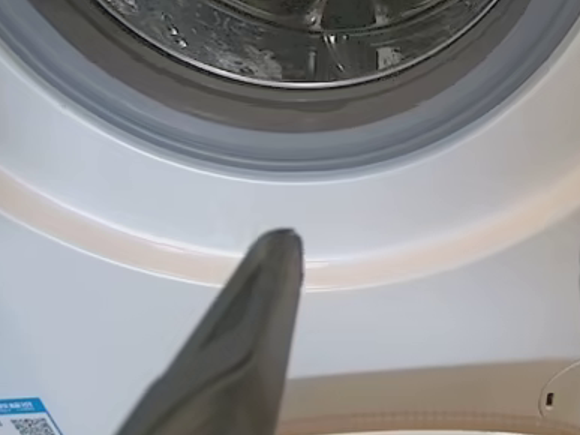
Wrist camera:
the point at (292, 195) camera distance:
44.5 cm
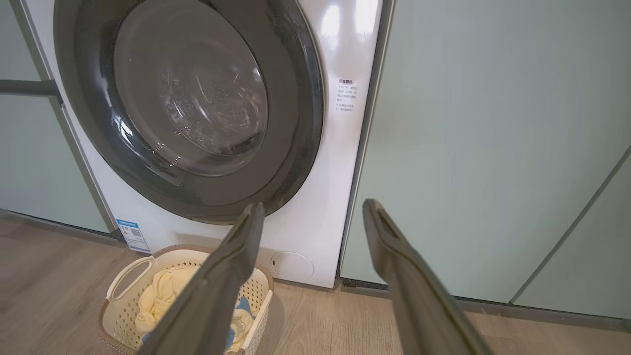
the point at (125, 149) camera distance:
44.4 cm
